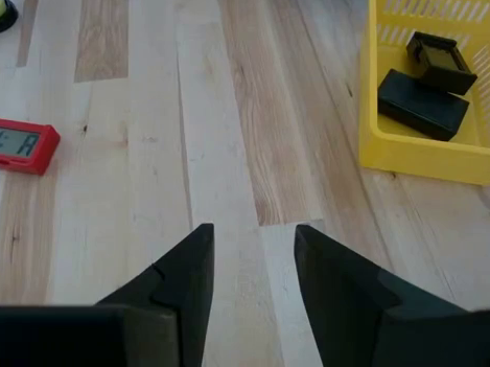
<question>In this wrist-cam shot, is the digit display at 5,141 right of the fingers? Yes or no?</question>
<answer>No</answer>
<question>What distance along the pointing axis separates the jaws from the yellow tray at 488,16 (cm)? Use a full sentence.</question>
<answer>The approach depth from the fingertips to the yellow tray at 488,16 is about 18.6 cm.</answer>
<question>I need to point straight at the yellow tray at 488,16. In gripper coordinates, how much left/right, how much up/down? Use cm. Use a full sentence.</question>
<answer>In the gripper's own frame, pointing the fingers straight at the yellow tray at 488,16 calls for a shift of 18.9 cm to the right and 8.3 cm up.</answer>
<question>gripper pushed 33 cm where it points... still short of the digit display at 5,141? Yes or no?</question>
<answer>No</answer>
